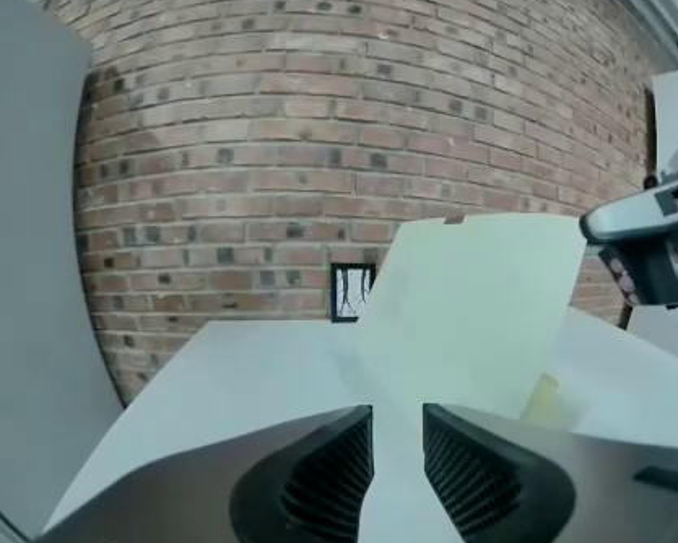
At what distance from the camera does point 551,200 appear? 607 mm, roughly.
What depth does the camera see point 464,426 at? Maybe 67 mm.
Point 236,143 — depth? Roughly 554 mm from the viewpoint.
